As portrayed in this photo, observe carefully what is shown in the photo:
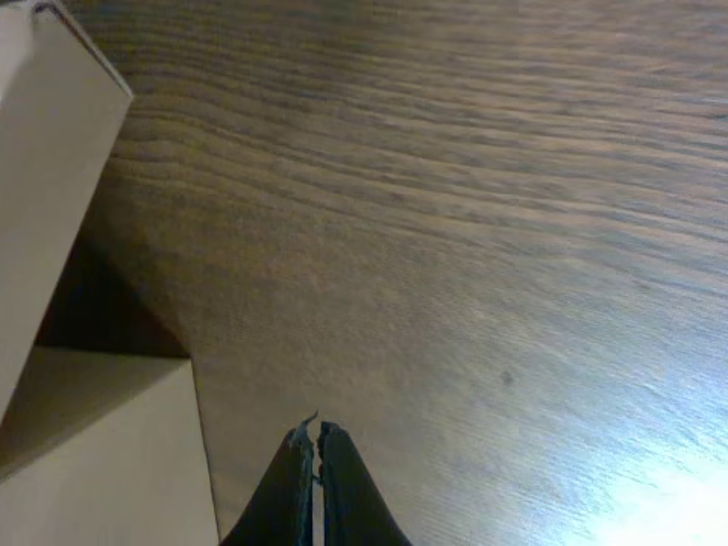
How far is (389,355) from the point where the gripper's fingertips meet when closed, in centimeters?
8.9

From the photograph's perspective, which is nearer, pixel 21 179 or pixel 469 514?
pixel 21 179

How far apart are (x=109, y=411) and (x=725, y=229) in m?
0.196

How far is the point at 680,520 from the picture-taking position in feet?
0.544

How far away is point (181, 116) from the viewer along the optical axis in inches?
7.20

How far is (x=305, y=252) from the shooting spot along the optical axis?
18.1 cm

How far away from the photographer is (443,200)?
163 millimetres

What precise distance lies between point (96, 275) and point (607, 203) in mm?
204

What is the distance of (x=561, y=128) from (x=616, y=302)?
5.5cm

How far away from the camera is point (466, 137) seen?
15.6 centimetres

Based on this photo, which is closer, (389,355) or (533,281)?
(533,281)

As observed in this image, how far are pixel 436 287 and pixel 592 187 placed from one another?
0.056 meters

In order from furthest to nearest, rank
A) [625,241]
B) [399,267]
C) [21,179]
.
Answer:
1. [399,267]
2. [625,241]
3. [21,179]

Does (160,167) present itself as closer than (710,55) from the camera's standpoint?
No

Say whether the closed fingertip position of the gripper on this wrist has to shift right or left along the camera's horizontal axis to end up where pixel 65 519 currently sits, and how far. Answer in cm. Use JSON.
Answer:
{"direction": "left", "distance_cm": 8.2}

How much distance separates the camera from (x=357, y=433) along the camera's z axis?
193mm

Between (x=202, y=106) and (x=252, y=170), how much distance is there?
0.101ft

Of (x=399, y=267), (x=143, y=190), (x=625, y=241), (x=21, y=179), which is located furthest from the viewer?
(x=143, y=190)

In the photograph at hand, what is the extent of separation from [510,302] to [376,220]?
51 mm

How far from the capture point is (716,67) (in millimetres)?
135

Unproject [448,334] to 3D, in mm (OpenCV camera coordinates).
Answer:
(29, 21, 173)

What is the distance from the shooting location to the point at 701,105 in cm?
13.8

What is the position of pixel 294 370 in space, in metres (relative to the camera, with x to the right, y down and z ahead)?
(-0.028, 0.039, 0.195)

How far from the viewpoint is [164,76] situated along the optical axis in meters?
0.181

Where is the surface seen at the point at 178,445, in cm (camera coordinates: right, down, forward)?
(-7.8, 7.2, 19.9)

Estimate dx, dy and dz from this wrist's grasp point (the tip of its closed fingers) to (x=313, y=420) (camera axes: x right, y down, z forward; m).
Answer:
(-0.012, 0.025, 0.104)

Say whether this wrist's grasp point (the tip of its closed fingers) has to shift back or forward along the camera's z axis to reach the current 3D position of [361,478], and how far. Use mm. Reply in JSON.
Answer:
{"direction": "back", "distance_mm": 23}
